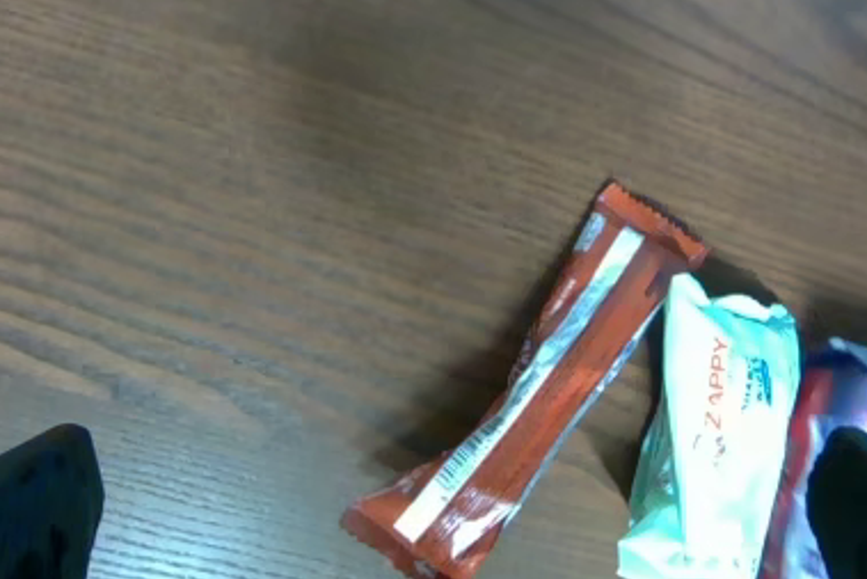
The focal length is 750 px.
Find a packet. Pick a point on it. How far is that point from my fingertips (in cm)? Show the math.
Where the fingertips would meet: at (446, 468), depth ≈ 9.5 cm
Packet: at (431, 522), depth ≈ 25.3 cm
Forward = object depth − fingertip depth = 25.3 − 9.5 = 15.8 cm
Right of the fingertips ≈ -0.7 cm
Down from the fingertips ≈ 7.5 cm
Total distance = √(forward² + right² + down²) = √(15.8² + (-0.7)² + 7.5²) = 17.5 cm
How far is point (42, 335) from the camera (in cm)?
27.3
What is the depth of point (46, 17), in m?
0.289
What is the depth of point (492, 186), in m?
0.313
